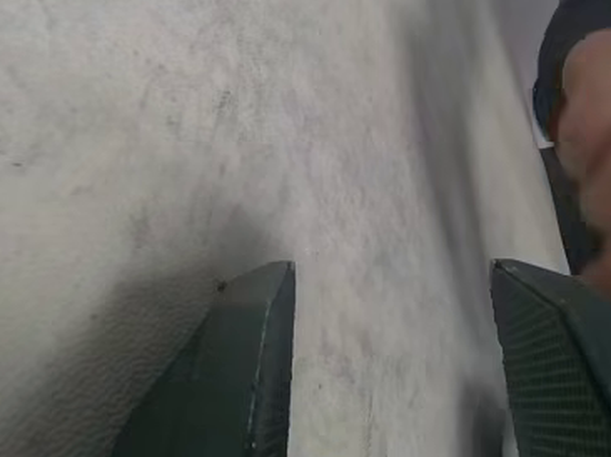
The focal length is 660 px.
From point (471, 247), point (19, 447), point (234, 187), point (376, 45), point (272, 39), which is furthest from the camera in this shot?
point (471, 247)

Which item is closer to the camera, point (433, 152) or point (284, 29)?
point (284, 29)

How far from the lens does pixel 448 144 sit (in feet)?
0.829

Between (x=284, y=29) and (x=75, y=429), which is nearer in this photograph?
(x=75, y=429)

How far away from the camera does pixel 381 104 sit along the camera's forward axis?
19.0 centimetres

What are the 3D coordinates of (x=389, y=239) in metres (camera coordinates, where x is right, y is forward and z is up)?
(0.021, 0.166, -0.003)

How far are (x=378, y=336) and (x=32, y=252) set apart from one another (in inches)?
3.46

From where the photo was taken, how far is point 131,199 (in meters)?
0.086

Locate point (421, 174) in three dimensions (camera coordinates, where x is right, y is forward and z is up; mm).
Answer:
(37, 209, 17)

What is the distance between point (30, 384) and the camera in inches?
2.66

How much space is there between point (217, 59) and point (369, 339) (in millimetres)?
65

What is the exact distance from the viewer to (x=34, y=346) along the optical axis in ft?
0.226

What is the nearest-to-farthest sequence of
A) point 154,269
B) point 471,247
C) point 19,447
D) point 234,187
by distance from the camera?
1. point 19,447
2. point 154,269
3. point 234,187
4. point 471,247

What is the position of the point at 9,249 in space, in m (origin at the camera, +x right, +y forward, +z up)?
(-0.031, 0.070, -0.002)

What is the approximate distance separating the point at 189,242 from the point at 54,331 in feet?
0.089

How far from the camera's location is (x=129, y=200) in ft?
0.282

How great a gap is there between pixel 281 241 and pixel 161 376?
1.75 inches

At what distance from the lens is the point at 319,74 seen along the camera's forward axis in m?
0.152

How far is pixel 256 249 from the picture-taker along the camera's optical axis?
0.363ft

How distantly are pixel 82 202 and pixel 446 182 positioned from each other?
6.90 inches

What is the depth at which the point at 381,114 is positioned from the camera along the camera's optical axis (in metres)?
0.187

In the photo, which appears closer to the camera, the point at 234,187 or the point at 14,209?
the point at 14,209
